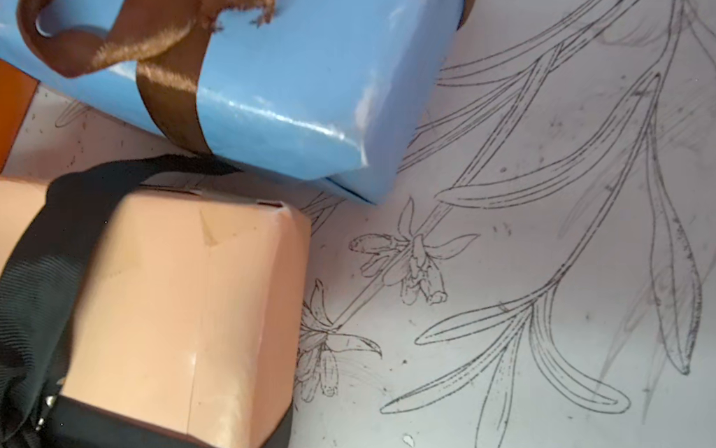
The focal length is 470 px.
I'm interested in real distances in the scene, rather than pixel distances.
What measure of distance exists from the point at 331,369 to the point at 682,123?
14.5 cm

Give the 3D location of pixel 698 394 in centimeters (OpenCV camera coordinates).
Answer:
(10.8, 5.4, 19.2)

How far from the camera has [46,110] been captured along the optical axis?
212 millimetres

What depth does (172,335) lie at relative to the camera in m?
0.13

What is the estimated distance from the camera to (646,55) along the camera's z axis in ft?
0.66

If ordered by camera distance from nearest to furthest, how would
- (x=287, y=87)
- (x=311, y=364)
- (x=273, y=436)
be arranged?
(x=287, y=87)
(x=273, y=436)
(x=311, y=364)

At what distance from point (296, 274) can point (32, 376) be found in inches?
3.48

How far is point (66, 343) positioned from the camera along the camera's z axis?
0.431 feet

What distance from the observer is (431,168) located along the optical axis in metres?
0.20

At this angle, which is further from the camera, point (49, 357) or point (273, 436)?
point (273, 436)

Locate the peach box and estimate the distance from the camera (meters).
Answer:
(191, 312), 0.131 meters

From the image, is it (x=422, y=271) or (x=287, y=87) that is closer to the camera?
(x=287, y=87)

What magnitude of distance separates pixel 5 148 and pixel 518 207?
23.7 centimetres

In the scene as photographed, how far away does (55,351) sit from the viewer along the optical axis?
0.413 ft

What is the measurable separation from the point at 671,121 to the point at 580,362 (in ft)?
0.27

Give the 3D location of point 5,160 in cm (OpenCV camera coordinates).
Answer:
(-18.3, -3.2, 21.1)

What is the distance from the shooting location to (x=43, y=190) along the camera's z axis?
0.14m

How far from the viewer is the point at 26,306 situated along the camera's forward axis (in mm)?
123
